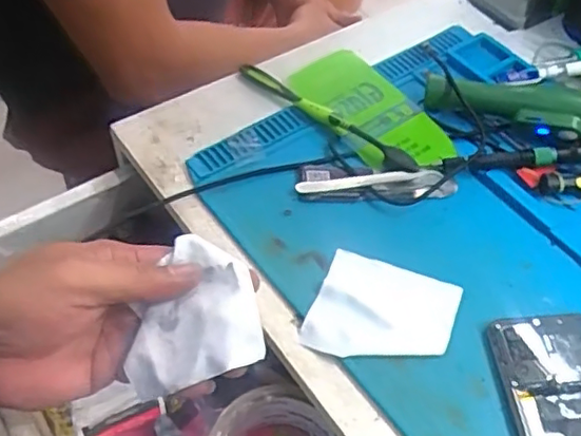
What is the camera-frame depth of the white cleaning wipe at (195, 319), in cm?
36.9
